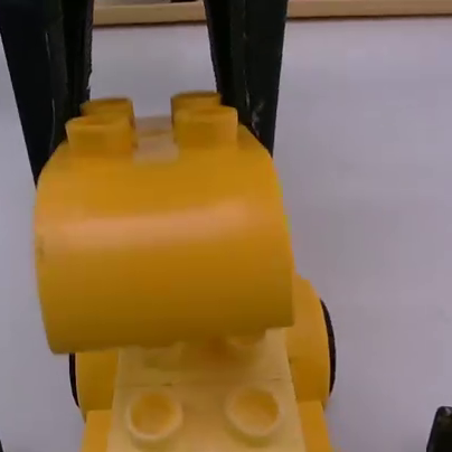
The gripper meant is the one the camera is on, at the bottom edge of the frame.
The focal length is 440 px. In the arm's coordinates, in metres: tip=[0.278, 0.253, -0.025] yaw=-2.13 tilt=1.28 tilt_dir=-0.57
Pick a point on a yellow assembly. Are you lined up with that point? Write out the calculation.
Yellow assembly: pixel (182, 307)
Going straight down, the gripper lands at: (215, 434)
Error right in the picture: about -0.005 m
Error up in the picture: about -0.005 m (as if seen from straight overhead; perspective puts the point's pixel above the landing spot)
Picture right, in the arm's axes = (cos(yaw), sin(yaw)) = (cos(-2.13), sin(-2.13)) = (-0.531, -0.848)
Picture up, in the arm's axes = (-sin(yaw), cos(yaw)) = (0.848, -0.531)
Move = error right * picture right + error up * picture up = -0.005 * (-0.531, -0.848) + (-0.005) * (0.848, -0.531) = (-0.002, 0.007) m
New position = tip + move = (0.278, 0.253) + (-0.002, 0.007) = (0.276, 0.260) m
Length of the move = sqrt((-0.002)^2 + 0.007^2) = 0.007 m
Lined up (within 0.02 m)? 0.007 < 0.02, so yes
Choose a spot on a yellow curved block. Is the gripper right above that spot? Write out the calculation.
Yellow curved block: pixel (162, 246)
Going straight down, the gripper lands at: (215, 434)
Error right in the picture: about -0.008 m
Error up in the picture: about 0.001 m
Picture right, in the arm's axes = (cos(yaw), sin(yaw)) = (cos(-2.13), sin(-2.13)) = (-0.531, -0.848)
Picture up, in the arm's axes = (-sin(yaw), cos(yaw)) = (0.848, -0.531)
Move = error right * picture right + error up * picture up = -0.008 * (-0.531, -0.848) + 0.001 * (0.848, -0.531) = (0.005, 0.006) m
New position = tip + move = (0.278, 0.253) + (0.005, 0.006) = (0.283, 0.259) m
Length of the move = sqrt(0.005^2 + 0.006^2) = 0.008 m
Lined up (within 0.02 m)? 0.008 < 0.02, so yes
